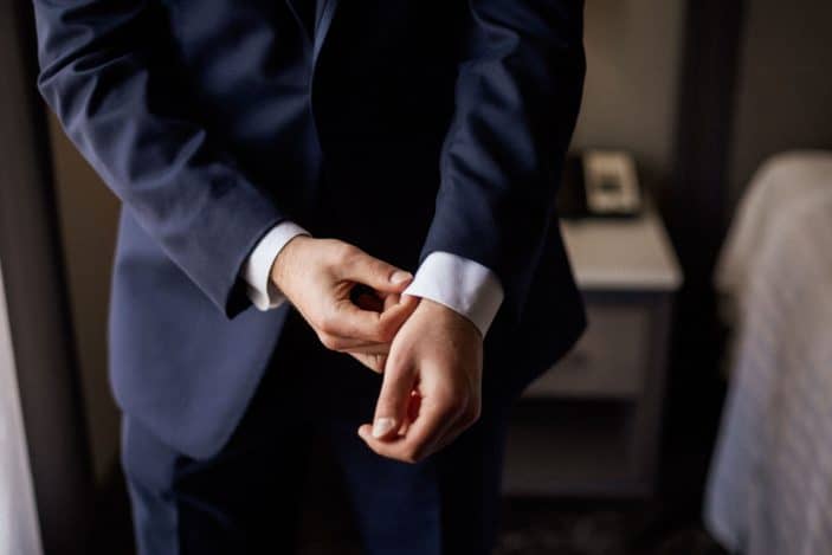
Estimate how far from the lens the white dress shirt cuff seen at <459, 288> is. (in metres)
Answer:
The white dress shirt cuff seen at <459, 288> sits about 1.72 meters away.
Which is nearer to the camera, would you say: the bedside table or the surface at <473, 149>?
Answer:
Closer: the surface at <473, 149>
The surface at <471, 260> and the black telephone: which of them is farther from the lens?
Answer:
Farther: the black telephone
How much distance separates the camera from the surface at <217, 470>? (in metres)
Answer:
Its depth is about 1.97 meters.
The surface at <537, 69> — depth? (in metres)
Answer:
1.80 meters or so.
